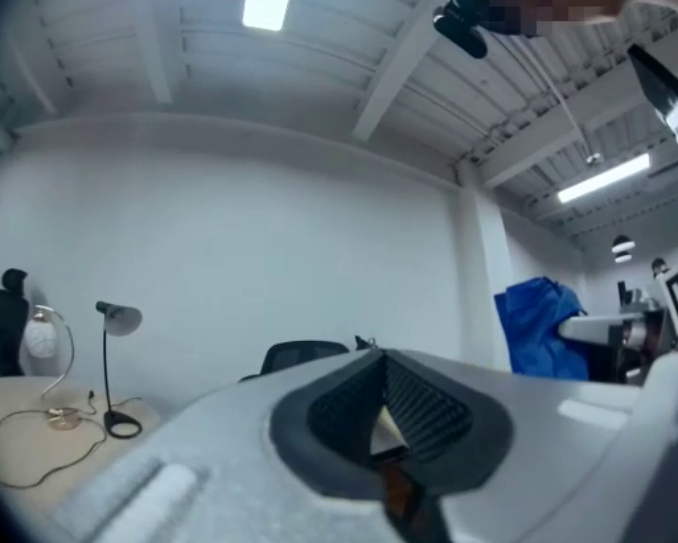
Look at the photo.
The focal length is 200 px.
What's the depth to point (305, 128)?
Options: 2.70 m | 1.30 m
1.30 m
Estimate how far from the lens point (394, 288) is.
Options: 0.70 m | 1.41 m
1.41 m
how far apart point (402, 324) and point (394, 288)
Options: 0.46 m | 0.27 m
0.27 m
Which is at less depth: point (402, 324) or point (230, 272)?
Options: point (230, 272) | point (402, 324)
point (230, 272)
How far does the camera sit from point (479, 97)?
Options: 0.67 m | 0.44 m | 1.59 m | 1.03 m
1.03 m
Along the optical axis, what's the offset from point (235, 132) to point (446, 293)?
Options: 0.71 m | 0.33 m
0.33 m
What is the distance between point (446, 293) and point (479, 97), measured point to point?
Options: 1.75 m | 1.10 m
1.75 m
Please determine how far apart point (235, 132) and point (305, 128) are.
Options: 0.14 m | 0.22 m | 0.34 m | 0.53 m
0.53 m
